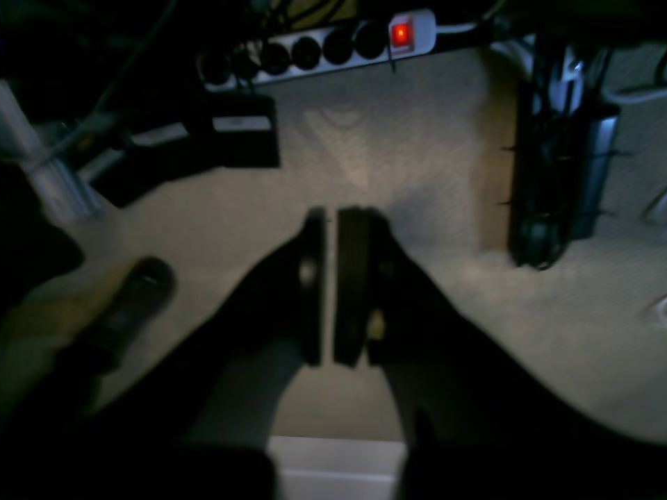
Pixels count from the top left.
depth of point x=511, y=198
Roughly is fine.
around 16 centimetres
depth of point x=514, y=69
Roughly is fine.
around 14 centimetres
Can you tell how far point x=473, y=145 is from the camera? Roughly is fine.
around 15 centimetres
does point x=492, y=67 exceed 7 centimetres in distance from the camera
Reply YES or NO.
YES
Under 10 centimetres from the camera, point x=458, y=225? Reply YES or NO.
NO
